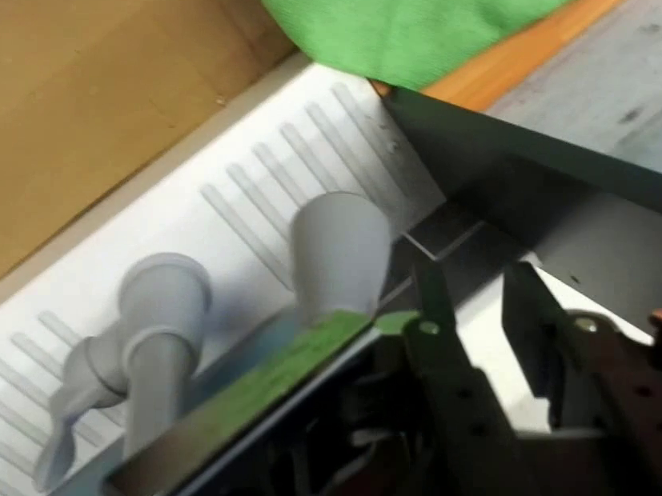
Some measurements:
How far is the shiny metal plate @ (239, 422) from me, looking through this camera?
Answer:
97 millimeters
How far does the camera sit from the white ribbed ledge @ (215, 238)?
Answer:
348 millimeters
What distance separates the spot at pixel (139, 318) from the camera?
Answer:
293 millimeters
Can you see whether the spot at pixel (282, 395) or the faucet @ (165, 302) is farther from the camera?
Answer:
the faucet @ (165, 302)
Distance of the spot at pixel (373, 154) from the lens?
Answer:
349 millimeters
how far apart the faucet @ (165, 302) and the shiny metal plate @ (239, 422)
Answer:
214 millimeters
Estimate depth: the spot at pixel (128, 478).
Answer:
87 millimeters
